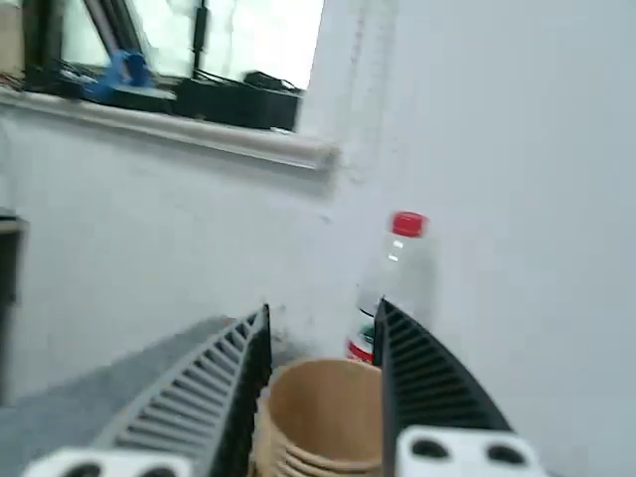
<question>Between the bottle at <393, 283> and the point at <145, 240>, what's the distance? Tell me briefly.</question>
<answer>They're about 0.438 m apart.</answer>
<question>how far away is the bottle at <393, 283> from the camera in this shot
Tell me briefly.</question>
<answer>Roughly 0.458 m.</answer>
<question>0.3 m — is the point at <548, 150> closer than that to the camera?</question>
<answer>nope</answer>
